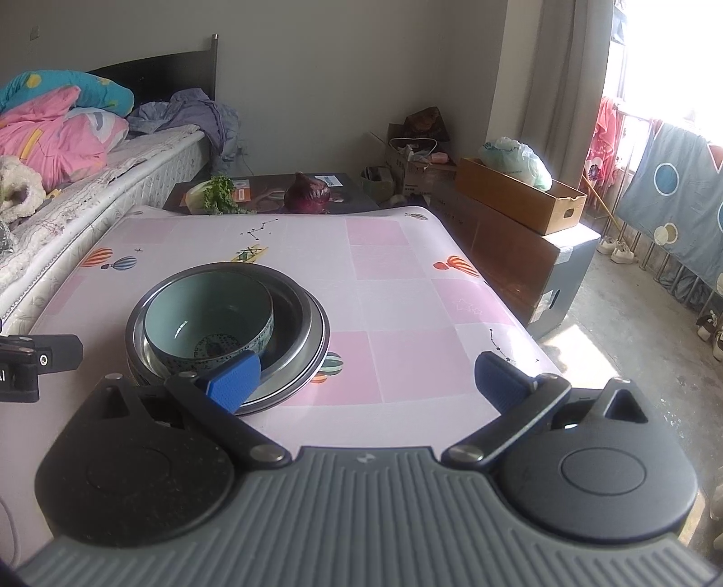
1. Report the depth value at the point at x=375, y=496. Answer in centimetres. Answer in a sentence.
I'd estimate 4.6 centimetres.
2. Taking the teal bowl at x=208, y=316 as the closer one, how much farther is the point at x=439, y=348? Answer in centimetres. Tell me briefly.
Estimated 5.4 centimetres.
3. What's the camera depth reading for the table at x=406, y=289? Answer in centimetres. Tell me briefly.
45.4 centimetres or so.
